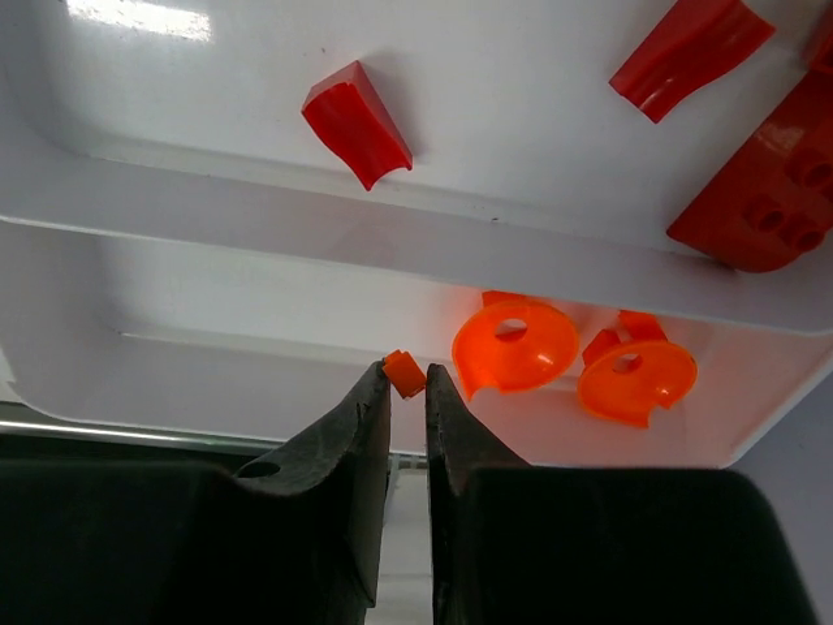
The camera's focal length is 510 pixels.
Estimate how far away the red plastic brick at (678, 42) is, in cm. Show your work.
Actual span ≈ 2.0 cm
Opposite edges: (659, 23), (714, 78)
Apparent span = √((714 - 659)² + (78 - 23)²) = 78 px
Depth = focal length × actual span / apparent span = 510 × 2.0 / 78 = 13.1 cm
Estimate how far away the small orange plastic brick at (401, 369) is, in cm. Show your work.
Actual span ≈ 1.3 cm
Opposite edges: (390, 353), (418, 393)
Apparent span = √((418 - 390)² + (393 - 353)²) = 49 px
Depth = focal length × actual span / apparent span = 510 × 1.3 / 49 = 13.5 cm
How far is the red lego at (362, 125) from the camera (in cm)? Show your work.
Actual span ≈ 1.9 cm
Opposite edges: (327, 146), (387, 112)
Apparent span = √((387 - 327)² + (146 - 112)²) = 69 px
Depth = focal length × actual span / apparent span = 510 × 1.9 / 69 = 14.0 cm
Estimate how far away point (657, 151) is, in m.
0.158
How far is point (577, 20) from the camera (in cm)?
13.3
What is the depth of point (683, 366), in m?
0.200
